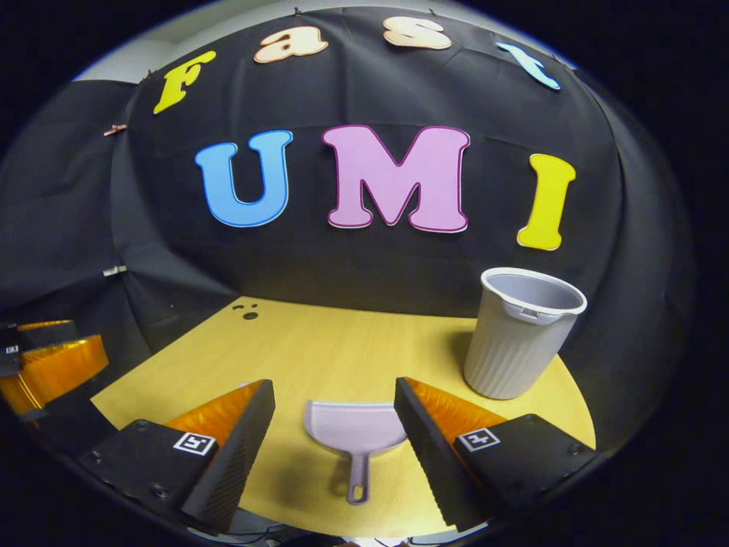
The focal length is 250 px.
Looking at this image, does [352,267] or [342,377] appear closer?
[342,377]

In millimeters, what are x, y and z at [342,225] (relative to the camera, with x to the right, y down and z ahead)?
(-53, -140, 609)

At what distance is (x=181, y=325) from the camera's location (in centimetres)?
61.4

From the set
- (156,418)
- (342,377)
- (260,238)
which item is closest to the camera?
(156,418)

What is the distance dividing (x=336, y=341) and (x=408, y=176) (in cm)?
49.0

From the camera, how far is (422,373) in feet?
1.55

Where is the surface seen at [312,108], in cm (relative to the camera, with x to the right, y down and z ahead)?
(-11.0, -46.7, 46.1)

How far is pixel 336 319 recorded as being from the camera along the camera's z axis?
0.70 m

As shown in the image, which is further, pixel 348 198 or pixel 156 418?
pixel 348 198

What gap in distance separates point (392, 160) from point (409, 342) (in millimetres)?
504

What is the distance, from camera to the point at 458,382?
17.06 inches

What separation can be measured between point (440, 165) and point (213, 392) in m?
0.72

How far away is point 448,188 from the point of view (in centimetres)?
53.4

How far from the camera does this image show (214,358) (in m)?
0.43

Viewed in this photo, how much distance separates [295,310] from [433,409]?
0.67 m

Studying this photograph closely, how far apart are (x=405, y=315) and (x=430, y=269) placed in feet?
0.62

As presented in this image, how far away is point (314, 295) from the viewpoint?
716 millimetres

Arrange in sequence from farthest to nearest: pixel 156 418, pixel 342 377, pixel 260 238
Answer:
1. pixel 260 238
2. pixel 342 377
3. pixel 156 418

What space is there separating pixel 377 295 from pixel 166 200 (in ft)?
2.38

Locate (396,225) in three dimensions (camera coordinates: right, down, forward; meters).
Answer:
(0.082, -0.135, 0.592)

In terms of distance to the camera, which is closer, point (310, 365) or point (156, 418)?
point (156, 418)

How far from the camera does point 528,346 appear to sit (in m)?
0.30

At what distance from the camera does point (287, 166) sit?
1.778 feet
